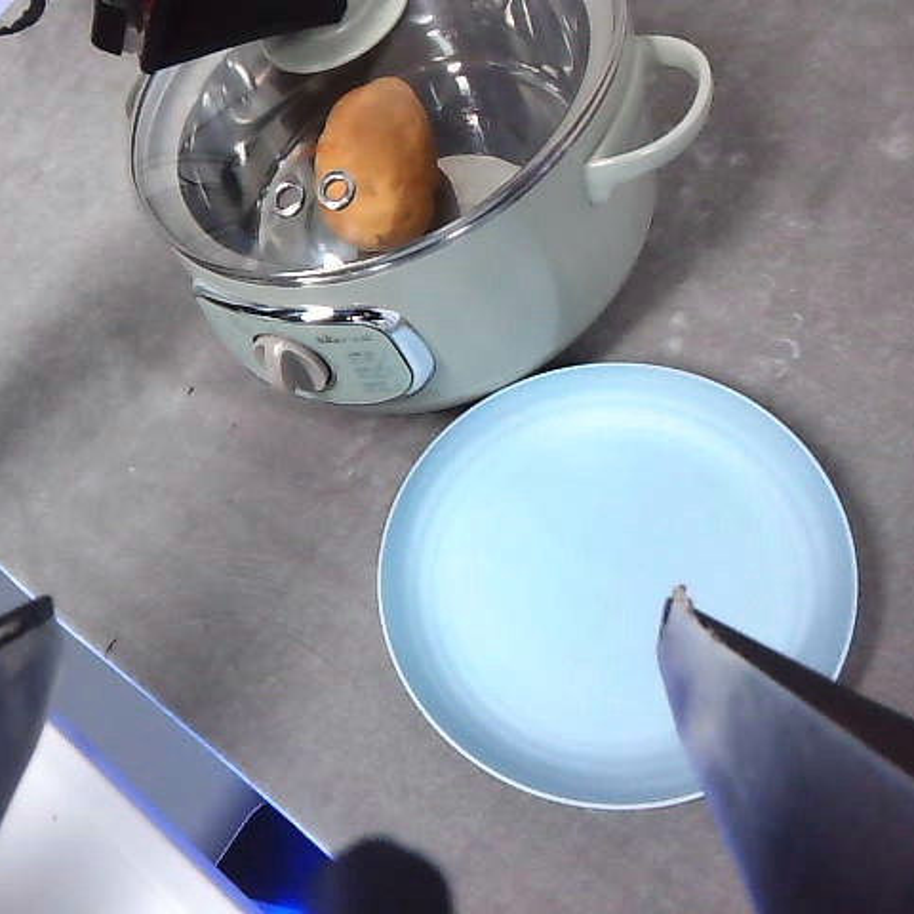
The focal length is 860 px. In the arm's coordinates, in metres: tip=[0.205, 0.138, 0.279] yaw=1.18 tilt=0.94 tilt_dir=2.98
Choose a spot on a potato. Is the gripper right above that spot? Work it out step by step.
Potato: pixel (377, 166)
Going straight down, the gripper lands at: (554, 838)
Gap right in the picture ≈ -0.041 m
Gap up in the picture ≈ 0.286 m
Picture right, in the arm's axes = (cos(yaw), sin(yaw)) = (cos(1.18), sin(1.18)) = (0.381, 0.925)
Picture up, in the arm's axes = (-sin(yaw), cos(yaw)) = (-0.925, 0.381)
Move = gap right * picture right + gap up * picture up = -0.041 * (0.381, 0.925) + 0.286 * (-0.925, 0.381) = (-0.280, 0.071) m
Target = tip + move = (0.205, 0.138) + (-0.280, 0.071) = (-0.075, 0.209) m
Distance to move = sqrt((-0.280)^2 + 0.071^2) = 0.289 m
Lined up (within 0.02 m)? 0.289 >= 0.02, so no
